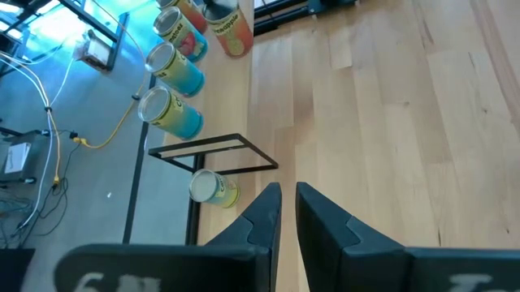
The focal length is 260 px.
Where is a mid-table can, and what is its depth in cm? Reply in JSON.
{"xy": [174, 28], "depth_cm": 51.3}
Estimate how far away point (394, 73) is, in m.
0.541
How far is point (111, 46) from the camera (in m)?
2.771
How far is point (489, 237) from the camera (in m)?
0.394
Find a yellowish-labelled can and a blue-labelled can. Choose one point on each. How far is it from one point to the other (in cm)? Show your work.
Yellowish-labelled can: at (214, 190), depth ≈ 52.0 cm
Blue-labelled can: at (163, 110), depth ≈ 44.2 cm
Difference in the image plane ≈ 16.2 cm
Depth difference = 52.0 − 44.2 = 7.8 cm
Straight-line distance = √(difference in the image plane² + depth difference²) = √(16.2² + 7.8²) = 18.0 cm
